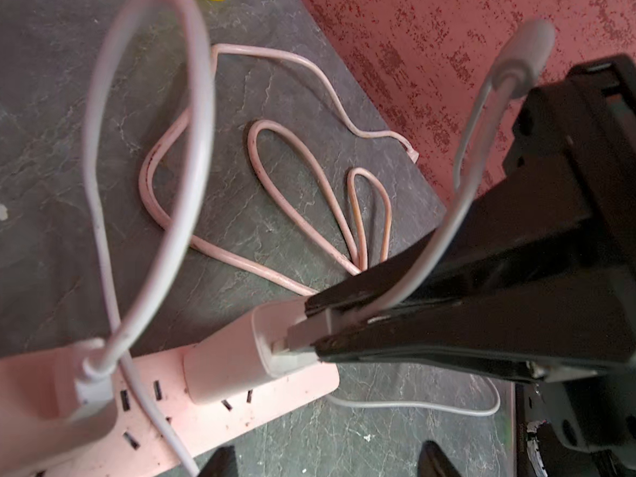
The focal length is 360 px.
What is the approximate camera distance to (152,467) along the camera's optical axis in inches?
5.53

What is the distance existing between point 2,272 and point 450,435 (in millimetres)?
342

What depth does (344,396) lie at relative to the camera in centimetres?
25.8

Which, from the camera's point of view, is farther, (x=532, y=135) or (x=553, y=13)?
(x=553, y=13)

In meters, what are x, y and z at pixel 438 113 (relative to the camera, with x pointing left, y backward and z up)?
(-0.190, -0.577, 0.183)

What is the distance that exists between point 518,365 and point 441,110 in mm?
526

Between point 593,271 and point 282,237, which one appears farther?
point 282,237

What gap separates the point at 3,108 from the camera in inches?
7.45

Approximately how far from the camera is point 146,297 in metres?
0.069

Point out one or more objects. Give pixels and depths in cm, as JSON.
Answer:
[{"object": "pale adapter", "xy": [230, 367], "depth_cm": 13.9}, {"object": "pink power strip", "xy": [278, 411], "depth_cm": 18.7}]

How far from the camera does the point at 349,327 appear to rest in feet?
0.353

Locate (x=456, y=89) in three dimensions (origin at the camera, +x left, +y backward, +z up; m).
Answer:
(-0.210, -0.553, 0.209)

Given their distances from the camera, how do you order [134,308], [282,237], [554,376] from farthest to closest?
[282,237]
[554,376]
[134,308]

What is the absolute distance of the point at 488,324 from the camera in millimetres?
88

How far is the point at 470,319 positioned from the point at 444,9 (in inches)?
21.47

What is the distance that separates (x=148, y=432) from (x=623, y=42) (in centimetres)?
62.2

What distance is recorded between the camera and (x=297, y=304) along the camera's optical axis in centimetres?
14.4

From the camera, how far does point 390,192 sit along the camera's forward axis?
0.449 metres
